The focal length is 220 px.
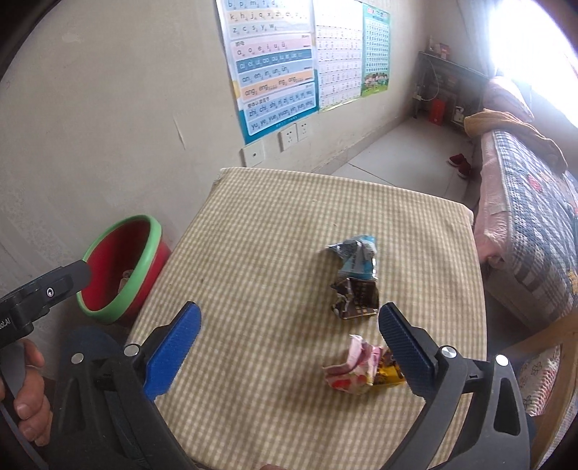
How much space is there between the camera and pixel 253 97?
58.1cm

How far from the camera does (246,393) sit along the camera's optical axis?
21.9cm

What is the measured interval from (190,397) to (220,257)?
0.220 metres

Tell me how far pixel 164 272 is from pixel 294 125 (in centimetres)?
71.7

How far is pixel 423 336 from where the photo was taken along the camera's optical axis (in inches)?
2.92

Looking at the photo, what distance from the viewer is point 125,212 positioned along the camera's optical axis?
0.478 metres

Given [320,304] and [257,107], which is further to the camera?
[257,107]

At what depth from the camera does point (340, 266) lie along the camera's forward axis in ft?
1.039

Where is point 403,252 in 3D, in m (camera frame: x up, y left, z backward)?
(-0.014, -0.181, -0.320)

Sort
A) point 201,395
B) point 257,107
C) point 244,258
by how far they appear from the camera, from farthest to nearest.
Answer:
point 257,107 → point 244,258 → point 201,395

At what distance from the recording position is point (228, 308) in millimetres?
292

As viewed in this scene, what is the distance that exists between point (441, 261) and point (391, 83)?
149.6 cm

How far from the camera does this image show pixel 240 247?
353 mm

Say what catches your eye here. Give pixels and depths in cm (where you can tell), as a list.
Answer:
- bed (531, 231)
- dark brown wrapper (356, 298): 26.2 cm
- crumpled blue wrapper (356, 259): 28.7 cm
- wall sockets (294, 136): 81.7 cm
- letter charts (271, 62): 53.1 cm

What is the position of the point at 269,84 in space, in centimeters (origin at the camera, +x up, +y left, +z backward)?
(52.1, 6.5, -58.8)

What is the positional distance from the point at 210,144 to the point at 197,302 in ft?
1.581

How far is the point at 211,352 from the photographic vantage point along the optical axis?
25.5 cm

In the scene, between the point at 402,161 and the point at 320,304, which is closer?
the point at 320,304
